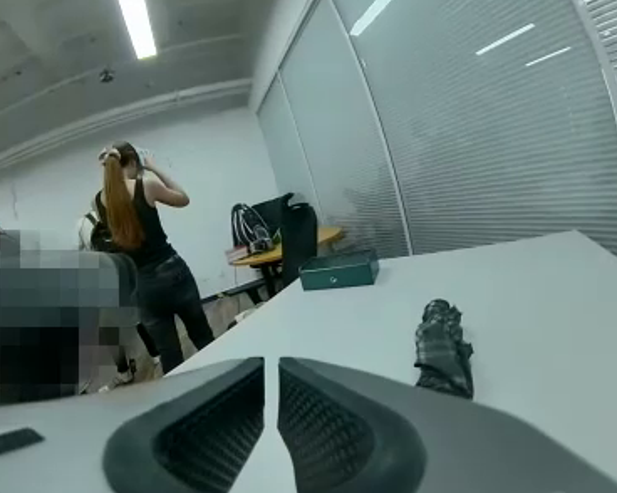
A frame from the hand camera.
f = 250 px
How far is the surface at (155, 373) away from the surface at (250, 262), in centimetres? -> about 127.1 cm
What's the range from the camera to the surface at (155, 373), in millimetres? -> about 1756 mm
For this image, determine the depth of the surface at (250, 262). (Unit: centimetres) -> about 168.7 cm
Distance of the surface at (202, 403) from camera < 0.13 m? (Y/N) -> Y
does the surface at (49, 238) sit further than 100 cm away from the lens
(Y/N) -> Y
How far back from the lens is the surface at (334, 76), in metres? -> about 1.487 m
